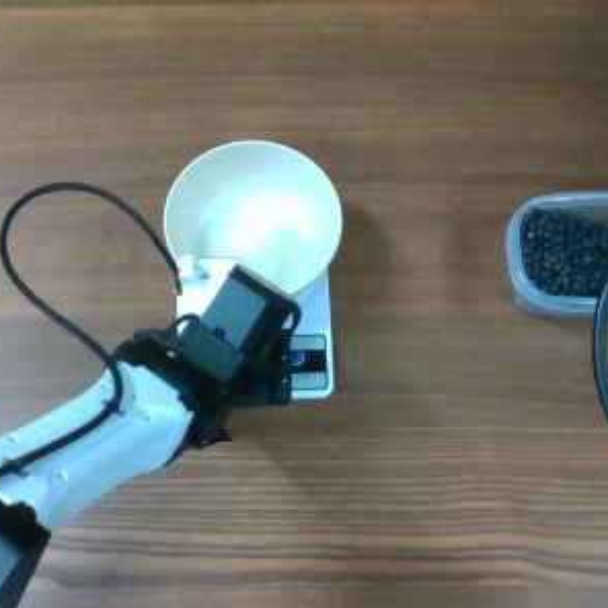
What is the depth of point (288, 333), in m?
0.825
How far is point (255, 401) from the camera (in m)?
0.811
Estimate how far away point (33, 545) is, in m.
0.443
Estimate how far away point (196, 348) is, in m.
0.684
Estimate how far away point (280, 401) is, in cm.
82.9
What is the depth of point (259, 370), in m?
0.806
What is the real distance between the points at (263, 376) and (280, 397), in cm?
3.3
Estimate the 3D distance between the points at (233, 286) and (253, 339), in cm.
4.6
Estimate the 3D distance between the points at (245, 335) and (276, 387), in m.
0.162
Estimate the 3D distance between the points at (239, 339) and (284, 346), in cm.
15.8
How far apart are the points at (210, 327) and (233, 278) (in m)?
0.039
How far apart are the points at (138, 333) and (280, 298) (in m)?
0.185
